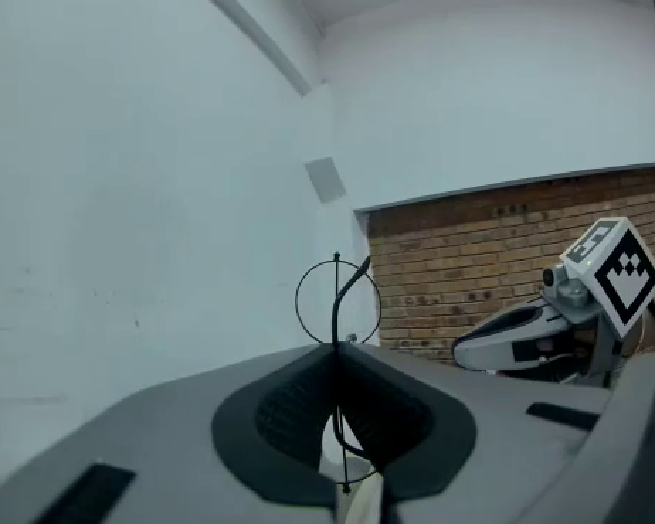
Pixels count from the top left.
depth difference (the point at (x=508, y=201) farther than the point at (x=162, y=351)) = 18.8 in
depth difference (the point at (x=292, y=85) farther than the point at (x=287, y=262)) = 6.5 in
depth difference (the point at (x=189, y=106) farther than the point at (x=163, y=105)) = 2.9 in
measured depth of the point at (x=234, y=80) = 26.6 in
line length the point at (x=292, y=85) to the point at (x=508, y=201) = 56.7 in
